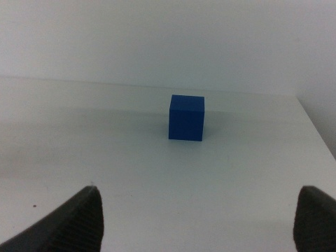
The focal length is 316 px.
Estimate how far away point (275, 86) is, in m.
0.64
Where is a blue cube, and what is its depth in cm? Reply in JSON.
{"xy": [187, 117], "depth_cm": 45.6}
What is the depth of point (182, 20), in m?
0.58
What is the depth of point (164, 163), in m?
0.42
